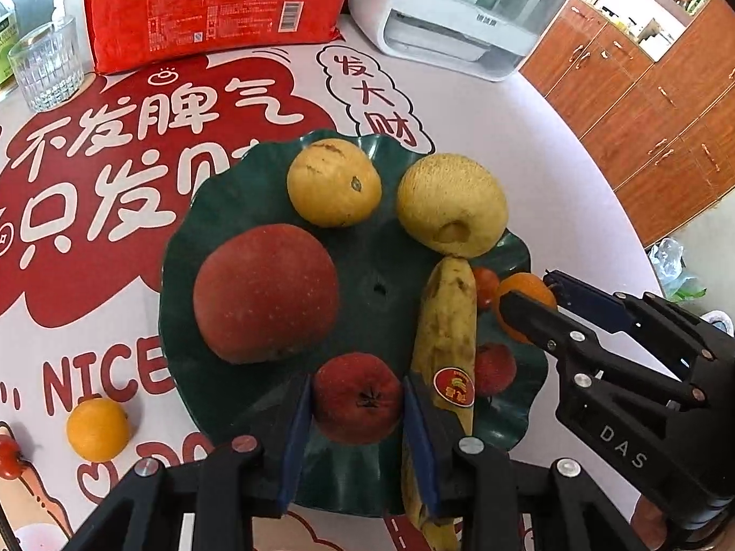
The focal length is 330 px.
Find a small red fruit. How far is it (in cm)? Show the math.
Position in the image: (355, 390)
Edge pixels: (357, 352), (357, 444)
Size in pixels = 444 - 352 = 92 px
Physical size: about 3.2 cm
Depth = focal length * physical size / size in pixels = 330 * 3.2 / 92 = 11.5 cm
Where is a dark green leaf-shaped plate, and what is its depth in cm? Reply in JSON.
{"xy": [382, 269], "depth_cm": 20.1}
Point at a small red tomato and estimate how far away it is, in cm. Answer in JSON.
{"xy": [486, 278], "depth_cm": 19.4}
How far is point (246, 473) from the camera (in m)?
0.07
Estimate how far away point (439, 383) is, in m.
0.15
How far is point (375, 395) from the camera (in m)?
0.11
